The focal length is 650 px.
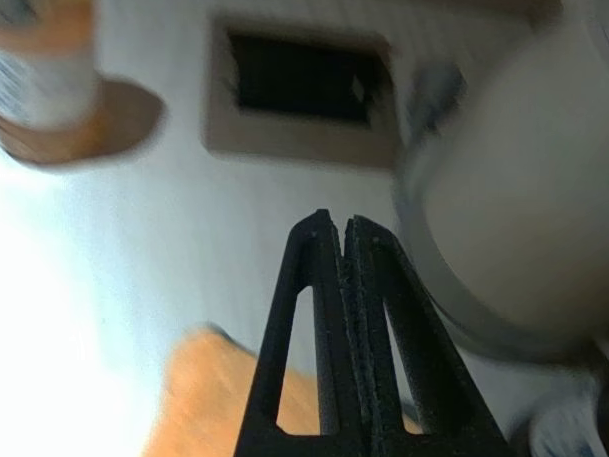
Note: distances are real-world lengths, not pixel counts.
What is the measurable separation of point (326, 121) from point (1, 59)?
0.221 m

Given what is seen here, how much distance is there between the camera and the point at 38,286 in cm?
35.4

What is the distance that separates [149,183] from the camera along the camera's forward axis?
0.408 m

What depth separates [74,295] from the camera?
35.5cm

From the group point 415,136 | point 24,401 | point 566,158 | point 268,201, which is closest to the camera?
point 566,158

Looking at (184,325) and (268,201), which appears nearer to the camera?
(184,325)

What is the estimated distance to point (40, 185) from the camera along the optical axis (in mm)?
390

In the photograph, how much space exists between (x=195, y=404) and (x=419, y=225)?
0.174m

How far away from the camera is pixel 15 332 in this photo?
0.337 m

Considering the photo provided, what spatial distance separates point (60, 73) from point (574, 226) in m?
0.253

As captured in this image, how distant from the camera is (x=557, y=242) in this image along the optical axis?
0.964 ft

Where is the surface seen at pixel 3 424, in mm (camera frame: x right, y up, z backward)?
(-149, -97, -310)

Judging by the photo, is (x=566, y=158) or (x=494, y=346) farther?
(x=494, y=346)

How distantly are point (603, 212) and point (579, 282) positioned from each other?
0.130 feet

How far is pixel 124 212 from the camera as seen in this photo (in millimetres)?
393

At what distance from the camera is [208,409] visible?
0.294 metres

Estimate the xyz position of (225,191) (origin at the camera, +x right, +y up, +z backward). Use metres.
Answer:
(-0.052, 0.023, -0.417)

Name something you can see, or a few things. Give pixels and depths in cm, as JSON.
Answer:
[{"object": "white kettle", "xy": [583, 193], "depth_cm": 27.6}]
